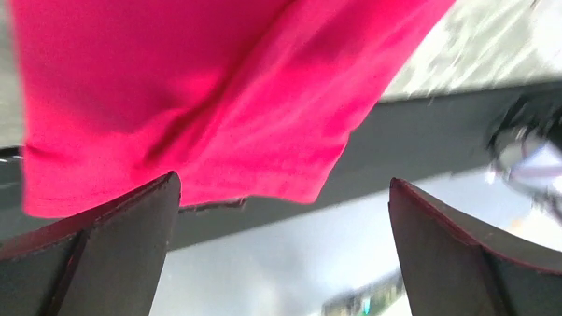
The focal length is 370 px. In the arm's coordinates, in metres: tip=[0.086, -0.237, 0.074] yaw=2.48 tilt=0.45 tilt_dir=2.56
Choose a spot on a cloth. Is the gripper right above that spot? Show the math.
Cloth: pixel (215, 48)
Where the gripper would land: (243, 109)
Error right in the image ≈ -0.006 m
Error up in the image ≈ 0.029 m
Image right, in the arm's axes = (cos(yaw), sin(yaw)) = (cos(2.48), sin(2.48)) = (-0.789, 0.614)
Image up, in the arm's axes = (-sin(yaw), cos(yaw)) = (-0.614, -0.789)
Move = error right × image right + error up × image up = -0.006 × (-0.789, 0.614) + 0.029 × (-0.614, -0.789) = (-0.013, -0.027) m
New position = tip + move = (0.086, -0.237) + (-0.013, -0.027) = (0.073, -0.264) m
Distance to move = √((-0.013)² + (-0.027)²) = 0.030 m
Lined up (within 0.02 m)? 0.030 ≥ 0.02, so no
